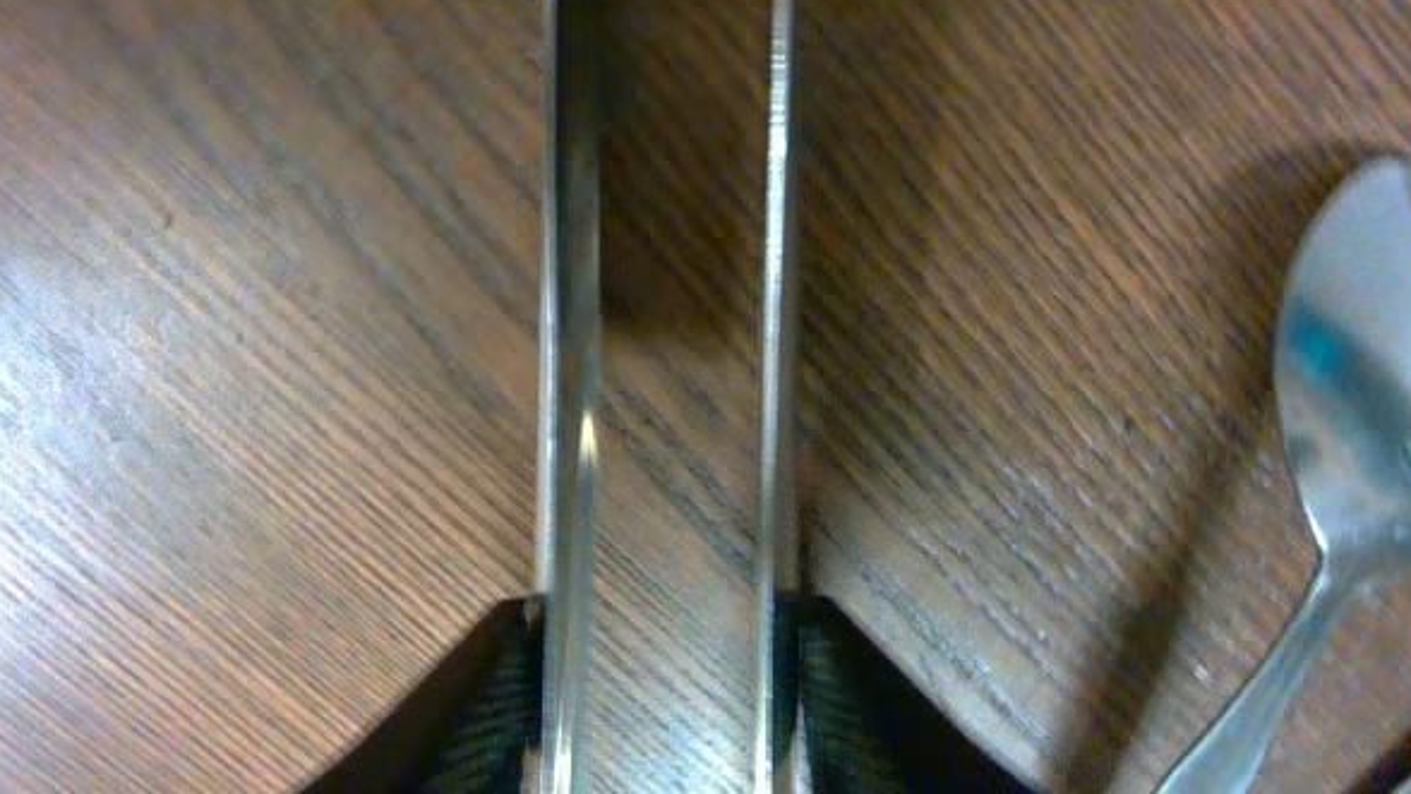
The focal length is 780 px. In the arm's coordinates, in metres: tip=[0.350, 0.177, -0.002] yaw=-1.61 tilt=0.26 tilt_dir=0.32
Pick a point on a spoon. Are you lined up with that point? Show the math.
Spoon: at (1354, 363)
Spot straight below the gripper: (671, 603)
Offset right in the picture ≈ 0.079 m
Offset up in the picture ≈ 0.035 m
Picture right, in the arm's axes = (cos(yaw), sin(yaw)) = (cos(-1.61), sin(-1.61)) = (-0.039, -0.999)
Picture up, in the arm's axes = (-sin(yaw), cos(yaw)) = (0.999, -0.039)
Move = offset right · picture right + offset up · picture up = 0.079 · (-0.039, -0.999) + 0.035 · (0.999, -0.039) = (0.032, -0.080) m
Goal = tip + move = (0.350, 0.177) + (0.032, -0.080) = (0.382, 0.097) m
Length of the move = √(0.032² + (-0.080)²) = 0.086 m
Lined up (within 0.02 m)? 0.086 ≥ 0.02, so no
